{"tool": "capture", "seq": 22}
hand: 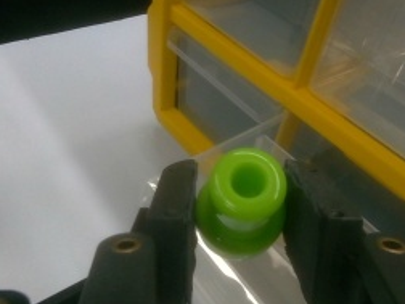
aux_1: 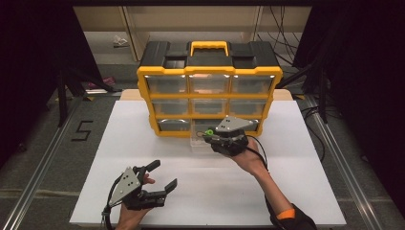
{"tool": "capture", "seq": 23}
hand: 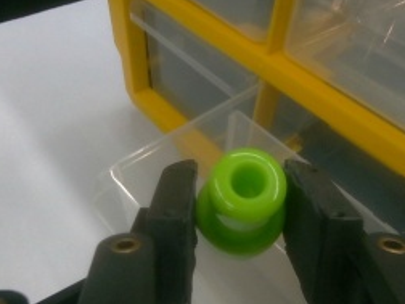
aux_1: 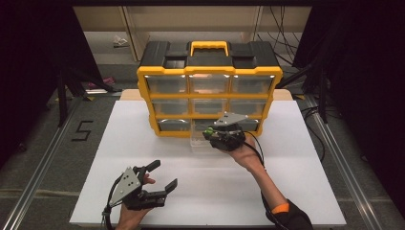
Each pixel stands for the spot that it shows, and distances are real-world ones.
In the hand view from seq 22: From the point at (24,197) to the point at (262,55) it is 0.206 meters.
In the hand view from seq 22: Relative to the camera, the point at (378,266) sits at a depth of 0.062 meters.
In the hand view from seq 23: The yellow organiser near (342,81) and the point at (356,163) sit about 0.039 meters from each other.
